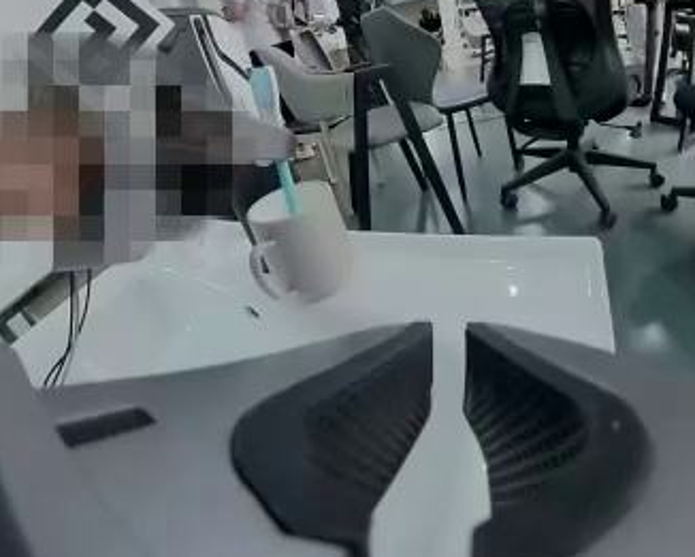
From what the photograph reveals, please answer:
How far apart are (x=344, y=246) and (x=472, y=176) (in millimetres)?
1299

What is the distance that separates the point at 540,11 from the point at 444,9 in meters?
5.028

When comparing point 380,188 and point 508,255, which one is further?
point 380,188

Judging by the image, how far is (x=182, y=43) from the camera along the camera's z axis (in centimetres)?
105.5

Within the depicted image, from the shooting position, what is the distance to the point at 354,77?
0.726 m

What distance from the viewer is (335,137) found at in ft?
3.278

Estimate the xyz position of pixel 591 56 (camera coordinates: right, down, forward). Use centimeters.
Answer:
(63.8, -56.8, 55.0)

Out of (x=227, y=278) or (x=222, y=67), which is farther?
(x=222, y=67)

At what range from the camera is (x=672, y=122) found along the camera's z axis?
3.314ft

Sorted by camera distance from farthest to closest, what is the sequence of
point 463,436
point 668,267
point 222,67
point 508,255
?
point 222,67 > point 668,267 > point 508,255 > point 463,436

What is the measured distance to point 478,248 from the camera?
293 mm

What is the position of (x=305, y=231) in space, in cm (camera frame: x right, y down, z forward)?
(-3.6, -3.8, 28.0)

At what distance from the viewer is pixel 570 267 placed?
0.233m

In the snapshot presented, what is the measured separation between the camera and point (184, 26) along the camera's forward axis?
3.414ft

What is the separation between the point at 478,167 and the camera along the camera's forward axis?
1.432 m

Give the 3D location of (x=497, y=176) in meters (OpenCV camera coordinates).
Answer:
(0.679, -0.447, 1.310)

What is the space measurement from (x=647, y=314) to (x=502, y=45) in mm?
923

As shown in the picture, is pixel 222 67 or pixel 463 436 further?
pixel 222 67

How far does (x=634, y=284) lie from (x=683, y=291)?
0.133 meters

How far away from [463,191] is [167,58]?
1.292 metres

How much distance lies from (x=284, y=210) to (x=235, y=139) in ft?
0.283

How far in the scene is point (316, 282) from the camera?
0.311m

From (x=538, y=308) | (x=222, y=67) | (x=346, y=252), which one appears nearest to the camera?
(x=538, y=308)
